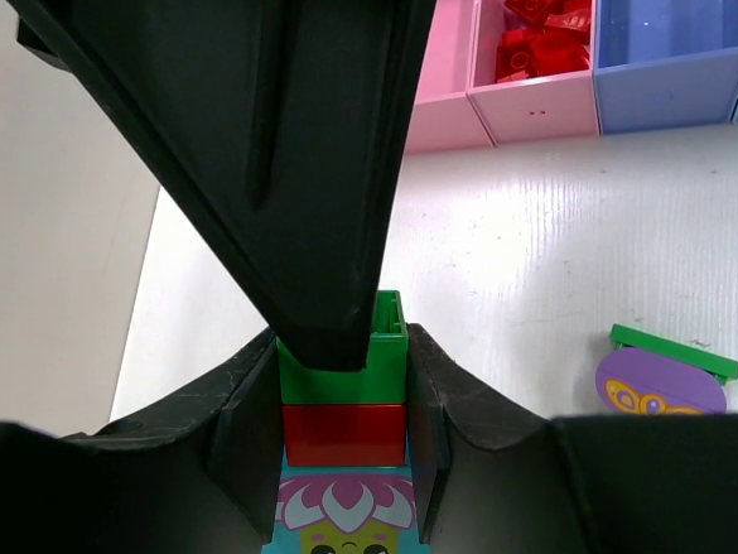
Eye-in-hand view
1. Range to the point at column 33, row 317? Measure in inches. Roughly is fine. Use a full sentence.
The depth of the point at column 33, row 317 is 17 in.
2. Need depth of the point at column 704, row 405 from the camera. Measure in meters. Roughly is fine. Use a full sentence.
The estimated depth of the point at column 704, row 405 from the camera is 0.26 m.
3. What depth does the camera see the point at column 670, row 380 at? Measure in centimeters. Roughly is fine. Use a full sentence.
From where the picture was taken, the point at column 670, row 380 is about 27 cm away.
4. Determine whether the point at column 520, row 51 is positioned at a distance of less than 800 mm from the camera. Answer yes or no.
Yes
